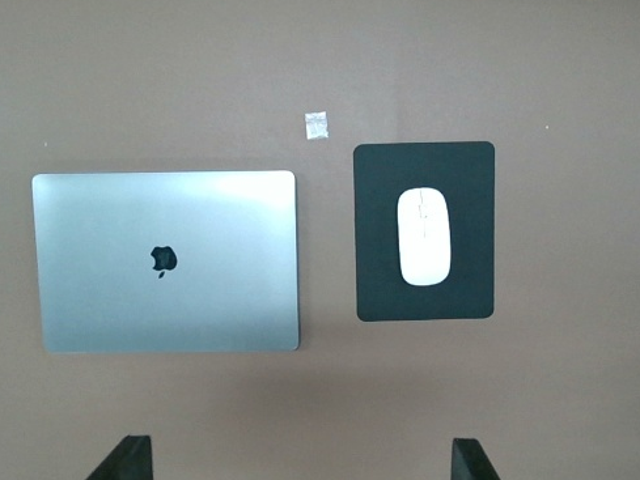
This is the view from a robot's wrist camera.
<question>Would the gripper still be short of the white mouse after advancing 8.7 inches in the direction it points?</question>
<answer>Yes.</answer>
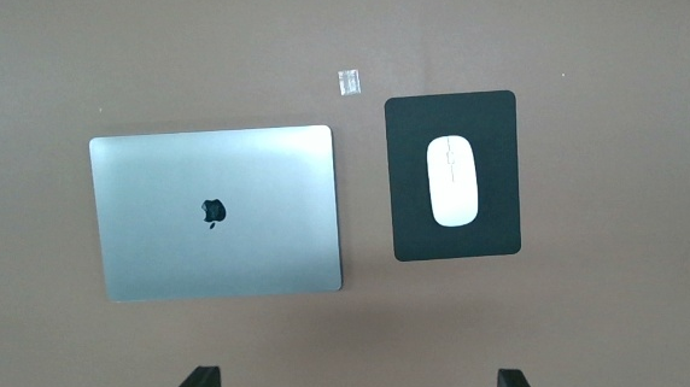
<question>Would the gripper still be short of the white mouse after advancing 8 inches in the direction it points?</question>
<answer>Yes.</answer>
